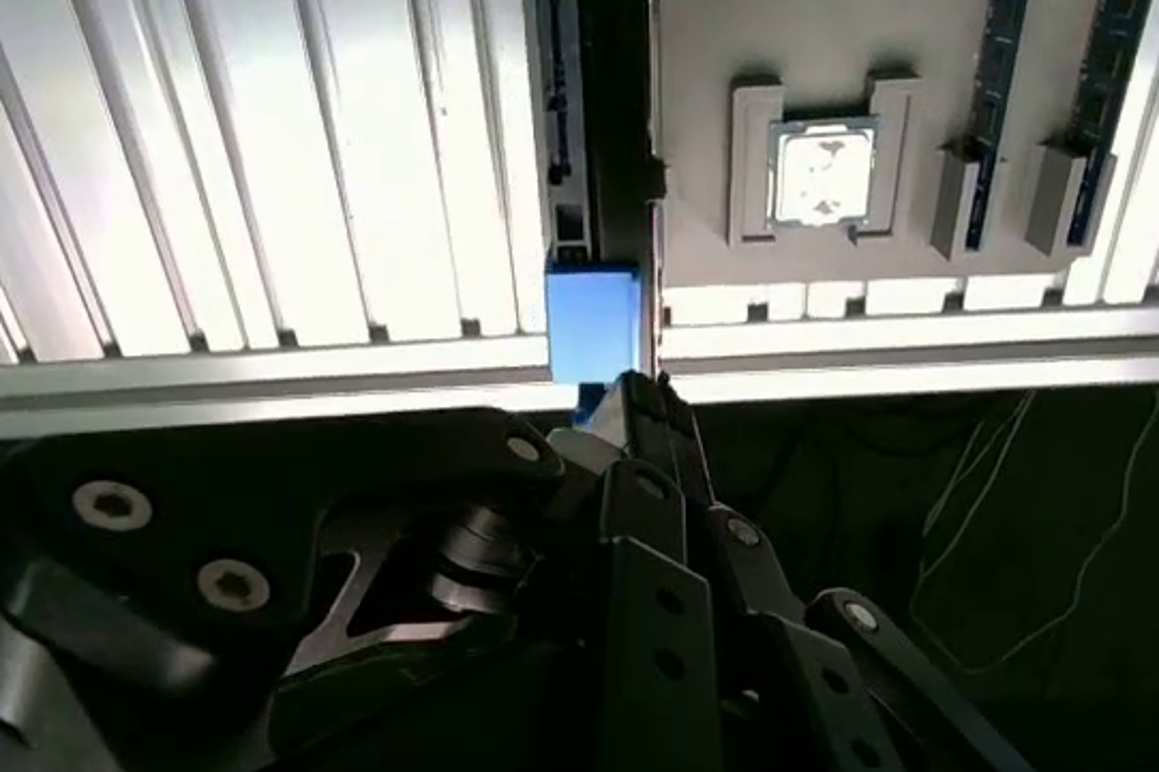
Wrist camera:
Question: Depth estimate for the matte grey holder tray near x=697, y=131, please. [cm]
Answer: Somewhere near 30.4 cm.

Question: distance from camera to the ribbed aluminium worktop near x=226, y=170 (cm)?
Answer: Estimated at 32.4 cm.

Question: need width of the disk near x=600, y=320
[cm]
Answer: roughly 2.0 cm

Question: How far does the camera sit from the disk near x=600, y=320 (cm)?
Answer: It's 18.6 cm away.

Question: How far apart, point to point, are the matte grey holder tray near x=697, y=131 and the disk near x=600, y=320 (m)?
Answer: Roughly 0.154 m.

